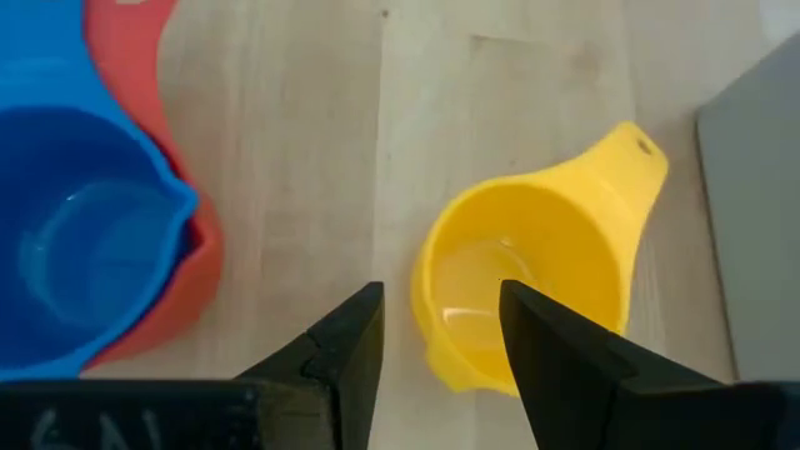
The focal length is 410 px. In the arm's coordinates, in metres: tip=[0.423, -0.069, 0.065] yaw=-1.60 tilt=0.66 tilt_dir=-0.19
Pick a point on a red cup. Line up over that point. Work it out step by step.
Red cup: at (123, 24)
Going straight down, the gripper lands at: (405, 316)
Gap right in the picture ~ -0.106 m
Gap up in the picture ~ 0.091 m
Picture right, in the arm's axes = (cos(yaw), sin(yaw)) = (cos(-1.60), sin(-1.60)) = (-0.029, -1.000)
Picture up, in the arm's axes = (-sin(yaw), cos(yaw)) = (1.000, -0.029)
Move = gap right * picture right + gap up * picture up = -0.106 * (-0.029, -1.000) + 0.091 * (1.000, -0.029) = (0.094, 0.103) m
New position = tip + move = (0.423, -0.069) + (0.094, 0.103) = (0.517, 0.034) m
Length of the move = sqrt(0.094**2 + 0.103**2) = 0.139 m
Lined up to begin with (within 0.02 m)? 0.139 >= 0.02, so no
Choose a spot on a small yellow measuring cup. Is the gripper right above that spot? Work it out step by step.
Small yellow measuring cup: at (540, 229)
Going straight down, the gripper lands at: (405, 316)
Gap right in the picture ~ 0.053 m
Gap up in the picture ~ 0.035 m
Picture right, in the arm's axes = (cos(yaw), sin(yaw)) = (cos(-1.60), sin(-1.60)) = (-0.029, -1.000)
Picture up, in the arm's axes = (-sin(yaw), cos(yaw)) = (1.000, -0.029)
Move = gap right * picture right + gap up * picture up = 0.053 * (-0.029, -1.000) + 0.035 * (1.000, -0.029) = (0.033, -0.054) m
New position = tip + move = (0.423, -0.069) + (0.033, -0.054) = (0.456, -0.123) m
Length of the move = sqrt(0.033**2 + (-0.054)**2) = 0.063 m
Lined up (within 0.02 m)? 0.063 >= 0.02, so no
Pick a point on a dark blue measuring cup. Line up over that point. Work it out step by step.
Dark blue measuring cup: at (98, 204)
Going straight down, the gripper lands at: (405, 316)
Gap right in the picture ~ -0.123 m
Gap up in the picture ~ 0.038 m
Picture right, in the arm's axes = (cos(yaw), sin(yaw)) = (cos(-1.60), sin(-1.60)) = (-0.029, -1.000)
Picture up, in the arm's axes = (-sin(yaw), cos(yaw)) = (1.000, -0.029)
Move = gap right * picture right + gap up * picture up = -0.123 * (-0.029, -1.000) + 0.038 * (1.000, -0.029) = (0.042, 0.122) m
New position = tip + move = (0.423, -0.069) + (0.042, 0.122) = (0.465, 0.053) m
Length of the move = sqrt(0.042**2 + 0.122**2) = 0.129 m
Lined up to begin with (within 0.02 m)? 0.129 >= 0.02, so no
